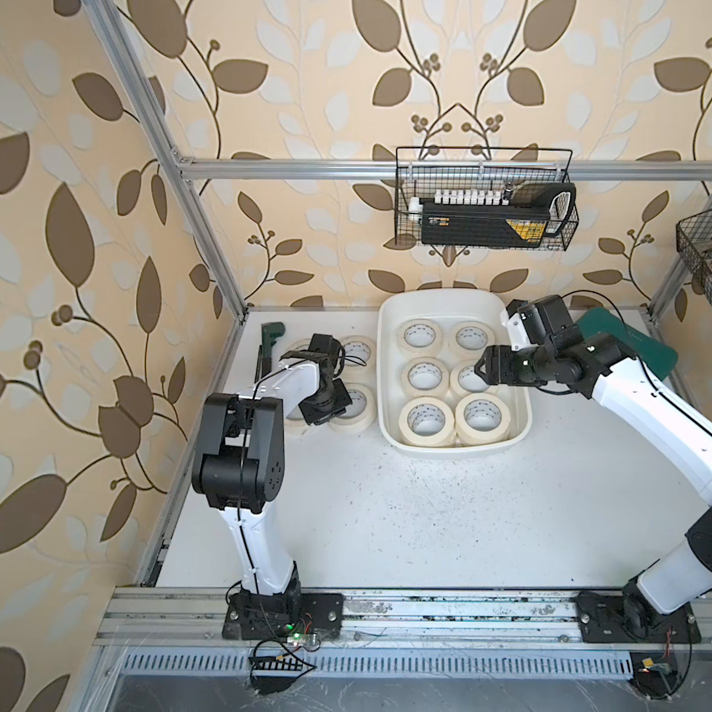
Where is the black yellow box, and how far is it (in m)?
(524, 218), 0.845 m
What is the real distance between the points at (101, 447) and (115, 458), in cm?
3.8
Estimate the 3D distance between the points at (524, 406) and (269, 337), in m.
0.68
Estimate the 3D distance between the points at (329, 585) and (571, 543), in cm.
46.8
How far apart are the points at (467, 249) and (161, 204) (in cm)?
70.0
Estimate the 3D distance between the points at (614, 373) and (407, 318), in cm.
71.1
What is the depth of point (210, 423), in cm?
53.1
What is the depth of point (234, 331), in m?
1.25
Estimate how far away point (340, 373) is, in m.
0.85
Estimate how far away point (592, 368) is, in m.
0.56
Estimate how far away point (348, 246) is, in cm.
111.0
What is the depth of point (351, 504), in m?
0.89
